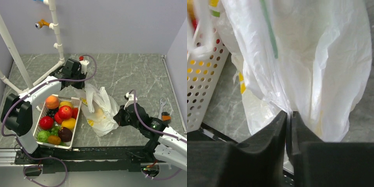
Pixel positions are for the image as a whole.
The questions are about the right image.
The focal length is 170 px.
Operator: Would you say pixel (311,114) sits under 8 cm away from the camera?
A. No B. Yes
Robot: A. No
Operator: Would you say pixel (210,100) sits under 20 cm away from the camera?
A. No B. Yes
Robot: A. No
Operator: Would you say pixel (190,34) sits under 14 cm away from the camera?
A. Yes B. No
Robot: B. No
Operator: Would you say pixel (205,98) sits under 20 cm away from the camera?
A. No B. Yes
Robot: A. No
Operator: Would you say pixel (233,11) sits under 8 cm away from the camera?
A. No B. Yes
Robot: A. No
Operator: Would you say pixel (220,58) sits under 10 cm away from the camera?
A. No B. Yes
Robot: A. No
